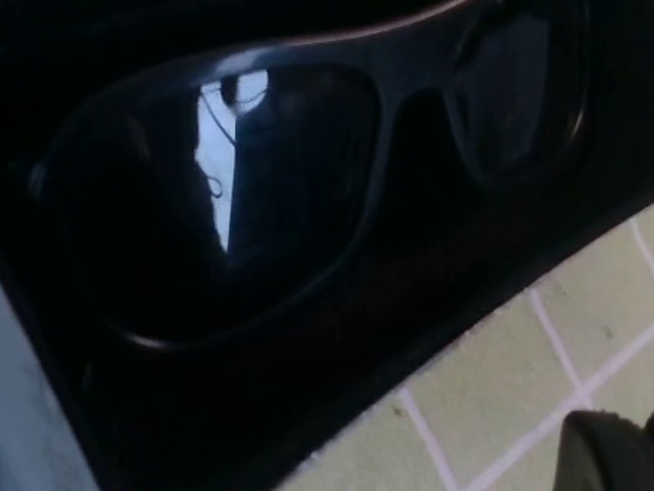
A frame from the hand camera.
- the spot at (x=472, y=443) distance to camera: 16 cm
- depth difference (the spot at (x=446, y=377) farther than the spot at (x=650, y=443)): 6 cm
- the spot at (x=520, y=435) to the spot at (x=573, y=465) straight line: 6 cm
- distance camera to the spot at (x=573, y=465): 11 cm
